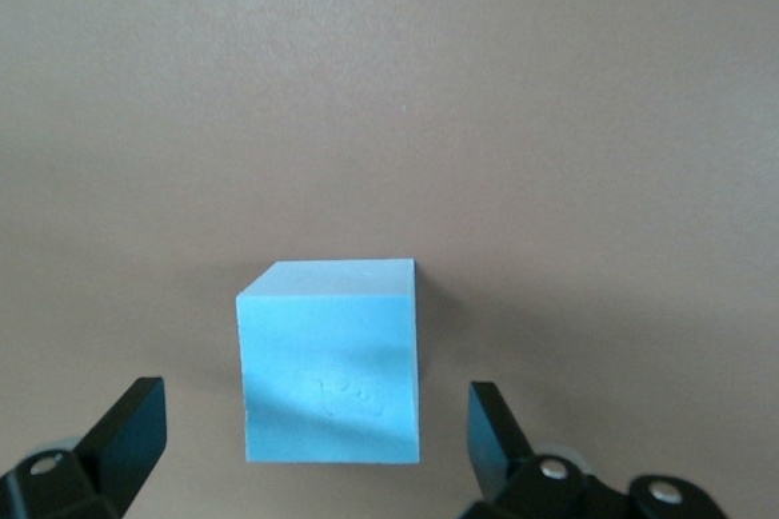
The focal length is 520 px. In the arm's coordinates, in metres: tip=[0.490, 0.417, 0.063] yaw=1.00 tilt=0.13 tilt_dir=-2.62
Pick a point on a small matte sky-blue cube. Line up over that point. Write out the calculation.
Small matte sky-blue cube: pixel (327, 327)
Where the gripper would land: (323, 385)
Error right in the image ≈ 0.001 m
Error up in the image ≈ 0.020 m
Image right, in the arm's axes = (cos(yaw), sin(yaw)) = (cos(1.00), sin(1.00)) = (0.540, 0.841)
Image up, in the arm's axes = (-sin(yaw), cos(yaw)) = (-0.841, 0.540)
Move = error right · image right + error up · image up = 0.001 · (0.540, 0.841) + 0.020 · (-0.841, 0.540) = (-0.016, 0.012) m
Goal = tip + move = (0.490, 0.417) + (-0.016, 0.012) = (0.474, 0.429) m
Length of the move = √((-0.016)² + 0.012²) = 0.02000 m
Lined up to begin with (within 0.02 m)? 0.02000 ≥ 0.02, so no
